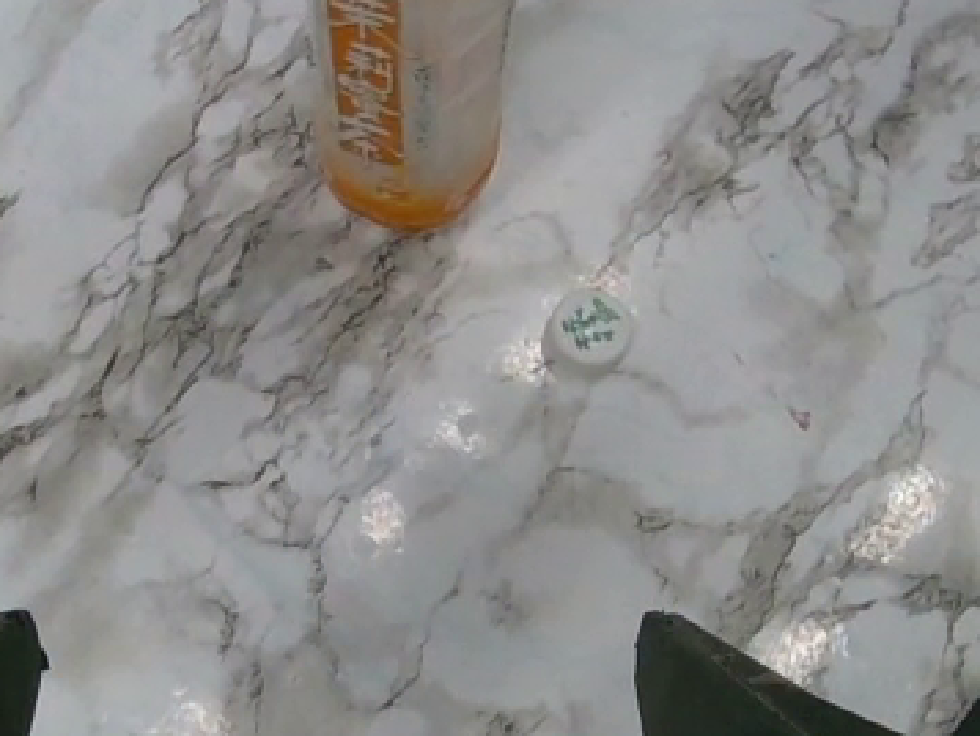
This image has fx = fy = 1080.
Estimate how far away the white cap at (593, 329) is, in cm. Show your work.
Real span ≈ 2.9 cm
Opposite edges: (549, 321), (630, 337)
Apparent span = √((630 - 549)² + (337 - 321)²) = 83 px
Depth = focal length × real span / apparent span = 1080 × 2.9 / 83 = 37.7 cm
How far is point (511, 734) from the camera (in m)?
0.360
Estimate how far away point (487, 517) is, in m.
0.377
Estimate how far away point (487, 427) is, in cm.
38.5
